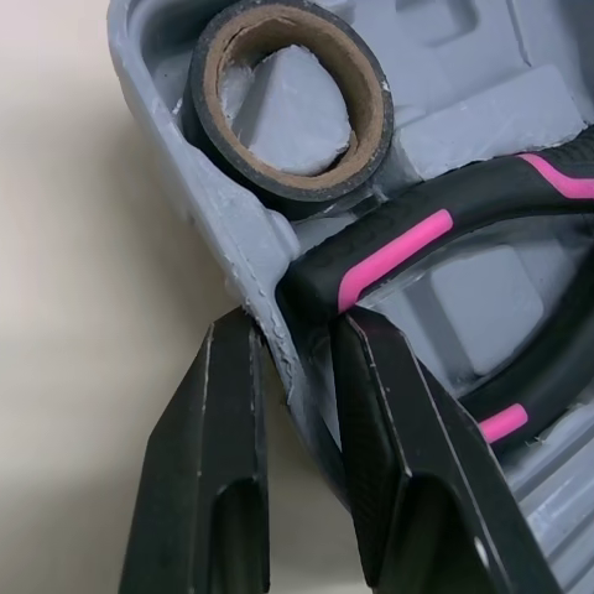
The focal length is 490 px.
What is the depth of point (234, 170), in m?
0.08
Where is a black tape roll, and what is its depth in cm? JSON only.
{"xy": [253, 30], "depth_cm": 8.8}
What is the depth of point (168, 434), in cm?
6.3
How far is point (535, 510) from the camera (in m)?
0.10
